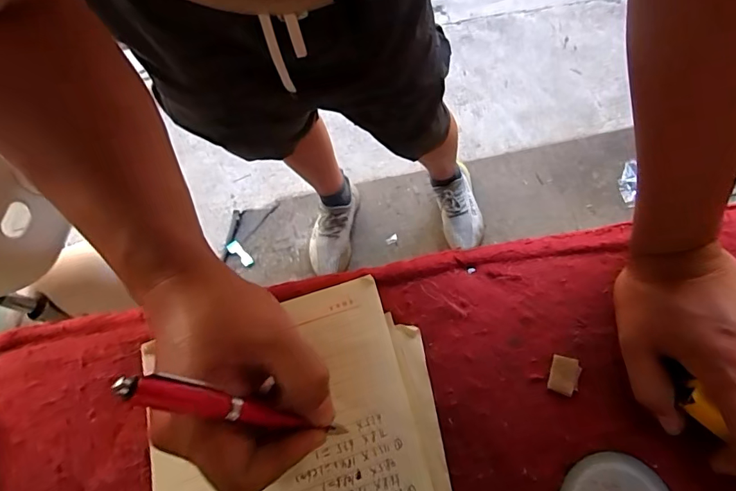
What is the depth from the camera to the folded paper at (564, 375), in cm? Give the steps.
Edge pixels: (569, 357), (560, 394)
Real span across the line of sight: about 2.8 cm
Apparent span = sqrt((569 - 560)^2 + (394 - 357)^2) = 38 px
Focal length: about 450 px
Distance from the camera = focal length * real span / apparent span = 450 * 2.8 / 38 = 33.2 cm
